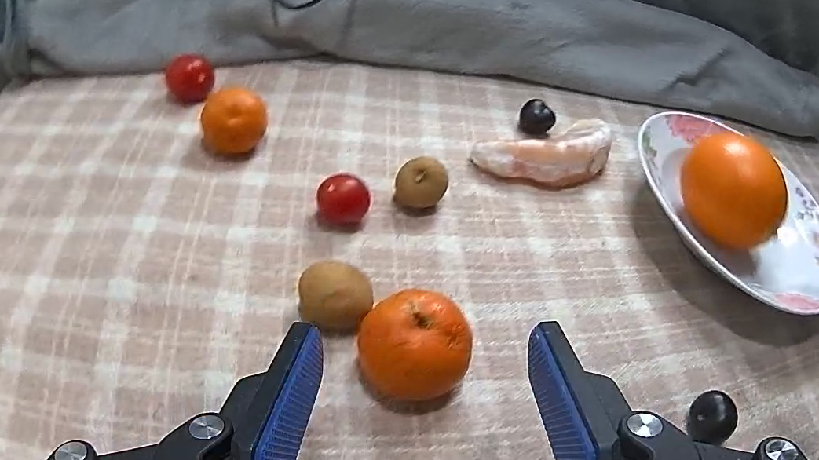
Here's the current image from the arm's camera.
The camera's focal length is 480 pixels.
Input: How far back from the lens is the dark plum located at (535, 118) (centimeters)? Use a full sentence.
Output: The dark plum located at (535, 118) has a depth from the camera of 30.5 cm.
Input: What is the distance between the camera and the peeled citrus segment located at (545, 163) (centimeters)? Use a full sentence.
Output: The peeled citrus segment located at (545, 163) is at a depth of 26.7 cm.
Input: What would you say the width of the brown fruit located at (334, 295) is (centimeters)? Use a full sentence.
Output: The width across the brown fruit located at (334, 295) works out to 2.9 cm.
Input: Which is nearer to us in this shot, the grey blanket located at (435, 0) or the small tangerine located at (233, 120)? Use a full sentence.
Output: Checking the grey blanket located at (435, 0) against the small tangerine located at (233, 120), the one with less depth is the small tangerine.
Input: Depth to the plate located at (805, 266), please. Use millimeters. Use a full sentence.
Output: The estimated depth of the plate located at (805, 266) from the camera is 248 mm.
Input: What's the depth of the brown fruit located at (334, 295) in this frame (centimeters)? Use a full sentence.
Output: The camera sees the brown fruit located at (334, 295) at a depth of 17.5 cm.
